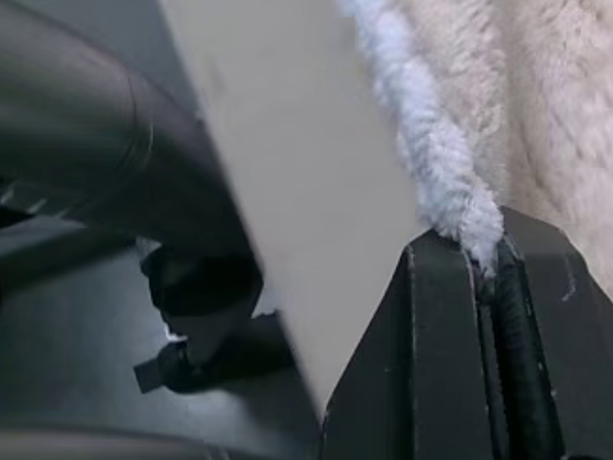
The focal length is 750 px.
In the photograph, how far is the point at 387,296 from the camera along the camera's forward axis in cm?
7.7

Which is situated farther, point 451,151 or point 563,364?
point 451,151

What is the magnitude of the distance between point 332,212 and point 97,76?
1.072 ft

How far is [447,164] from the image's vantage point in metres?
0.090

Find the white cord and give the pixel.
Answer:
(436, 163)

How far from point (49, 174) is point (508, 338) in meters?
0.406

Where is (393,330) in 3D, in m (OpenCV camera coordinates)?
(0.008, 0.010, 0.072)

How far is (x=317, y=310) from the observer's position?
0.142 metres

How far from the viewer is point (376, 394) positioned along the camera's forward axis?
0.066 meters

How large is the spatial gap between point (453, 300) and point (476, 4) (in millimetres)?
68

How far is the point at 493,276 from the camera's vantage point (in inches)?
3.07

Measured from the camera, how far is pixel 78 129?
1.400ft

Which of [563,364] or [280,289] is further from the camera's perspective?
[280,289]

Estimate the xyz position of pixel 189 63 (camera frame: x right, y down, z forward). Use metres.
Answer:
(-0.026, -0.038, 0.173)

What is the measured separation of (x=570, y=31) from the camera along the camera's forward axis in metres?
0.119

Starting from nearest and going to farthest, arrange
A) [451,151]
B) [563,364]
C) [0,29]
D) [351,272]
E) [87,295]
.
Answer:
[563,364], [451,151], [351,272], [0,29], [87,295]

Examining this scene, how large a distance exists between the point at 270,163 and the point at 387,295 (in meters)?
0.085

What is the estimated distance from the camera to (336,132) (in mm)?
153
